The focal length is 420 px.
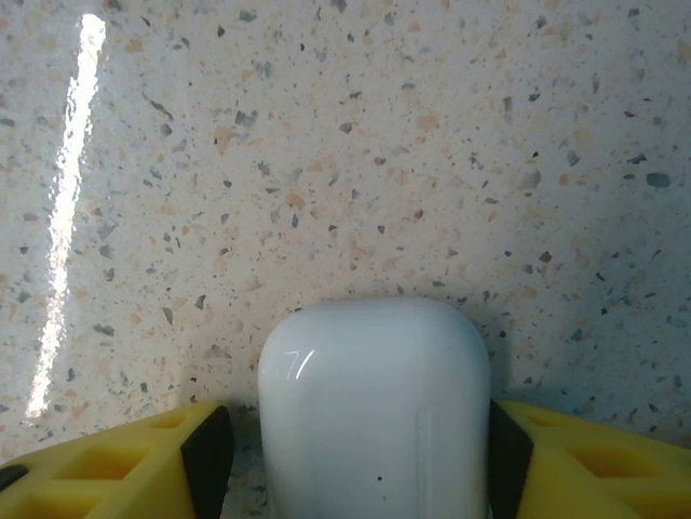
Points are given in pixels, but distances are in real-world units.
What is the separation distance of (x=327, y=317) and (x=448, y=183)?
0.04 meters

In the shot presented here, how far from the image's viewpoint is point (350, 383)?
74 millimetres

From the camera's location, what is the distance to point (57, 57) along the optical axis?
8.3 centimetres

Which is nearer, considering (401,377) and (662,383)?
(401,377)

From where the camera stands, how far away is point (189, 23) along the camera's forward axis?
3.27 inches

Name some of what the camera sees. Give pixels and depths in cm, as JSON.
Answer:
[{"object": "white charging case", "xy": [373, 406], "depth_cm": 7.4}]

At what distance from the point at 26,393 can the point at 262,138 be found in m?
0.08

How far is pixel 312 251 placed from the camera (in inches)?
3.55

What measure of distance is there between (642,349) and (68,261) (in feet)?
0.42

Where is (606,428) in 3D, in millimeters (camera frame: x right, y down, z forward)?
(45, 29, 73)

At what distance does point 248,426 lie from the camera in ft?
0.31

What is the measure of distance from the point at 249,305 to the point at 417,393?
0.131 feet

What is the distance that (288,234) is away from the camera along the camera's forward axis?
9.0 cm

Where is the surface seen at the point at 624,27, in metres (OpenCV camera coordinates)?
(0.057, -0.049, 0.087)

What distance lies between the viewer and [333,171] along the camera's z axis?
88 millimetres

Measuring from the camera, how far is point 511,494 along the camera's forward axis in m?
0.07
